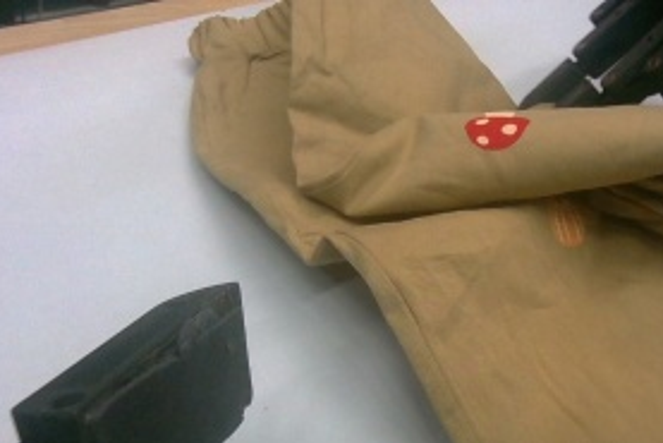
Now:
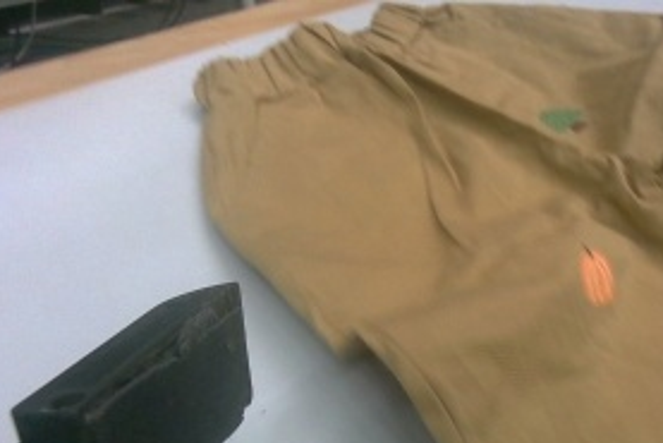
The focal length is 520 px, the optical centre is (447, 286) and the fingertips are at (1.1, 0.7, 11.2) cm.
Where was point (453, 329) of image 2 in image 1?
[420, 240]
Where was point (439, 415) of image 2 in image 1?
[403, 315]
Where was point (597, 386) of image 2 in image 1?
[561, 317]
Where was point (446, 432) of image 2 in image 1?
[409, 330]
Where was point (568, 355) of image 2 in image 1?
[533, 283]
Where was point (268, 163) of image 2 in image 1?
[256, 110]
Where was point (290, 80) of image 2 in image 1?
[283, 40]
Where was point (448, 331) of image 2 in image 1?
[415, 241]
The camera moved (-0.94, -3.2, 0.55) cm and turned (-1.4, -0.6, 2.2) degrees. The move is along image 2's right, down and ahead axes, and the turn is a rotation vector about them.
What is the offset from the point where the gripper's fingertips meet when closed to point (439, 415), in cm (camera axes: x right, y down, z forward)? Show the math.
Match in image 1: (403, 315)
Lens distortion: small
With the camera's turn undone = (403, 315) rotated by (1.4, 0.6, -2.2) degrees = (409, 304)
Parallax in y = 304 − 415 = -111 px
Pixels from centre = 304 − 286 = 18 px
Depth = (focal length × move down − pixels from centre × move ahead) / parallax = (520 × (-3.2) − 18 × 0.55) / (-111) = (-1664 − 9.9) / (-111) = -1673.9 / (-111) = 15.1 cm
Right of the camera = (x − centre x) × depth / focal length = (439 − 447) × 15.1 / 520 = -0.2 cm
Down from the camera = (y − centre y) × depth / focal length = (415 − 286) × 15.1 / 520 = 3.7 cm
From the fingertips = (right, down, depth) − fingertips = (-0.2, 3.7, 15.1) − (1.1, 0.7, 11.2) = (-1.3, 3.0, 3.9) cm
Would closing now pinch that exact spot? no
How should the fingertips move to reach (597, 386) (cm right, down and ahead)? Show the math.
Match in image 1: (561, 317)
Lens distortion: small
With the camera's turn undone = (561, 317) rotated by (1.4, 0.6, -2.2) degrees = (567, 300)
Parallax in y = 300 − 386 = -86 px
Pixels from centre = 300 − 286 = 14 px
Depth = (focal length × move down − pixels from centre × move ahead) / parallax = (520 × (-3.2) − 14 × 0.55) / (-86) = (-1664 − 7.7) / (-86) = -1671.7 / (-86) = 19.4 cm
Right of the camera = (x − centre x) × depth / focal length = (597 − 447) × 19.4 / 520 = 5.6 cm
Down from the camera = (y − centre y) × depth / focal length = (386 − 286) × 19.4 / 520 = 3.7 cm
From the fingertips = (right, down, depth) − fingertips = (5.6, 3.7, 19.4) − (1.1, 0.7, 11.2) = (4.5, 3.0, 8.2) cm
Would closing now pinch that exact spot? no
